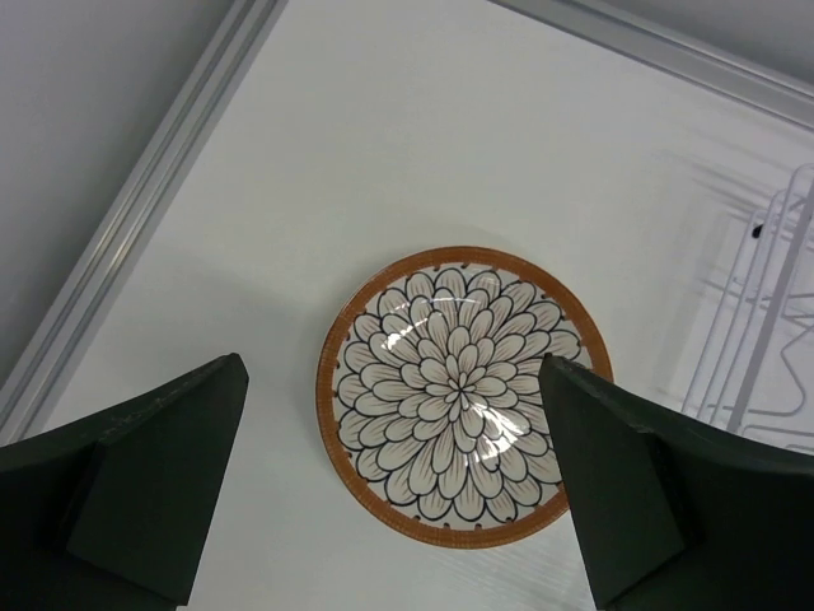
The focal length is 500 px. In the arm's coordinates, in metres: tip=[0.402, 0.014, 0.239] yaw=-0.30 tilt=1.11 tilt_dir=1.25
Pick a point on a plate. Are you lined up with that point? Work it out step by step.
Plate: at (434, 427)
Where the gripper would land if it went straight down: (391, 403)
Offset right in the image ≈ 0.030 m
Offset up in the image ≈ -0.017 m
Image right, in the arm's axes = (cos(yaw), sin(yaw)) = (cos(-0.30), sin(-0.30)) = (0.955, -0.296)
Image up, in the arm's axes = (-sin(yaw), cos(yaw)) = (0.296, 0.955)
Move = offset right * image right + offset up * image up = 0.030 * (0.955, -0.296) + (-0.017) * (0.296, 0.955) = (0.024, -0.025) m
Target = tip + move = (0.402, 0.014) + (0.024, -0.025) = (0.426, -0.011) m
Distance to move = sqrt(0.024^2 + (-0.025)^2) = 0.035 m
Lined up (within 0.02 m)? 0.035 >= 0.02, so no
